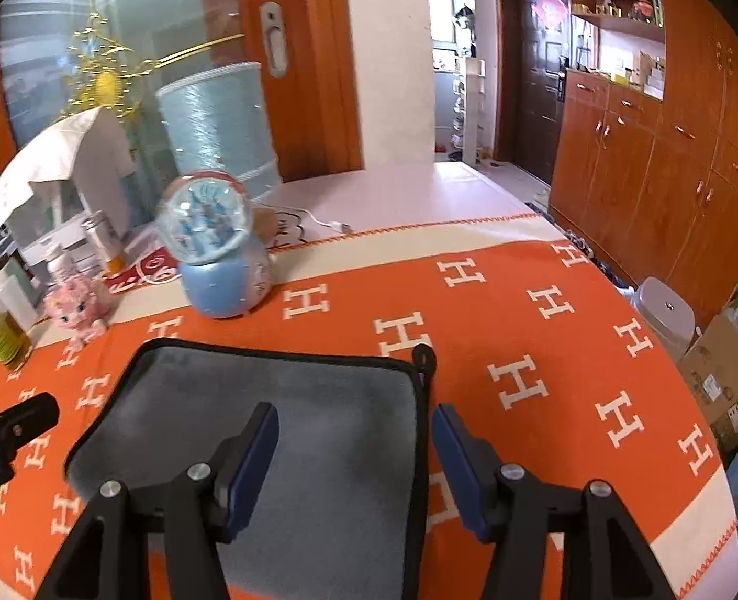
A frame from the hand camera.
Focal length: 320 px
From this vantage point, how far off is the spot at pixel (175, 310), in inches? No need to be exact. Estimated at 13 inches.
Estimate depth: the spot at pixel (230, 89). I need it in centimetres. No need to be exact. 28 centimetres or so.
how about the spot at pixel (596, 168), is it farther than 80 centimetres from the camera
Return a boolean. True
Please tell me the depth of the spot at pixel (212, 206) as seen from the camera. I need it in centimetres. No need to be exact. It's about 26 centimetres away.
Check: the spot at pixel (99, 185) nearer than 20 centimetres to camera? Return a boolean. False
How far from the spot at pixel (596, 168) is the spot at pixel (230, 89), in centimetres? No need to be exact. Around 190 centimetres, point to point.
